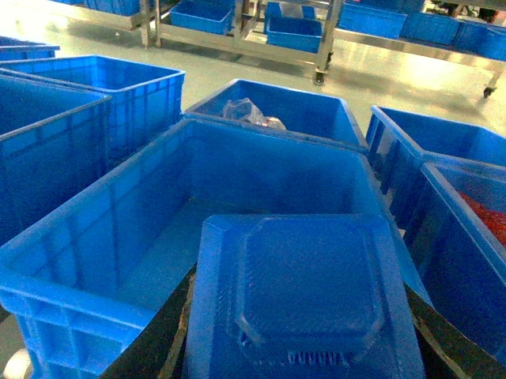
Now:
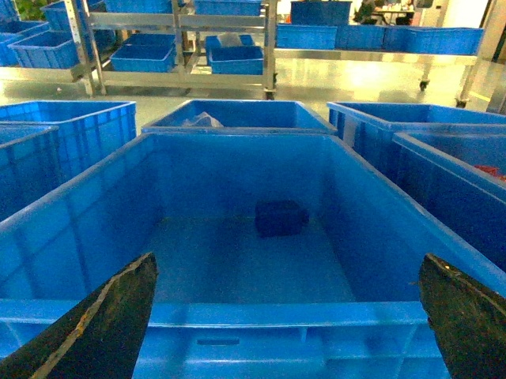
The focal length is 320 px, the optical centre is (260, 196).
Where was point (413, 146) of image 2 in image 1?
[437, 183]
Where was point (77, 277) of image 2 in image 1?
[109, 251]
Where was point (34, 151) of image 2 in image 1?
[89, 118]
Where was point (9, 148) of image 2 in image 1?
[68, 115]
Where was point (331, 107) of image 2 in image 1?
[374, 113]
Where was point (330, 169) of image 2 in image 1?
[351, 187]
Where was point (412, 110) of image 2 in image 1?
[457, 132]
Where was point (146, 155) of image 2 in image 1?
[184, 141]
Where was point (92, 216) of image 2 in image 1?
[128, 200]
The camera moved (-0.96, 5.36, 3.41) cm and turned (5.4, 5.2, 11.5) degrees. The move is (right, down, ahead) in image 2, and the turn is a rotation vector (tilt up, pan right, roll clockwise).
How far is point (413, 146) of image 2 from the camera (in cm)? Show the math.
Same point in image 1: (437, 183)
Lens distortion: small
Corrected for the turn = (437, 183) rotated by (-5.4, -5.2, -11.5) degrees = (397, 182)
Parallax in y = 182 − 146 = 36 px
Pixels from centre = 182 − 196 = -14 px
Depth = (focal length × move down − pixels from centre × move ahead) ÷ parallax = (320 × 5.36 − (-14) × 3.41) ÷ 36 = (1715.2 − (-47.74)) ÷ 36 = 1762.94 ÷ 36 = 49.0 cm
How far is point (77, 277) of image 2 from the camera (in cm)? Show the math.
Same point in image 1: (109, 251)
Lens distortion: small
Corrected for the turn = (109, 251) rotated by (-5.4, -5.2, -11.5) degrees = (86, 321)
Parallax in y = 321 − 277 = 44 px
Pixels from centre = 321 − 196 = 125 px
Depth = (focal length × move down − pixels from centre × move ahead) ÷ parallax = (320 × 5.36 − 125 × 3.41) ÷ 44 = (1715.2 − 426.25) ÷ 44 = 1288.95 ÷ 44 = 29.3 cm
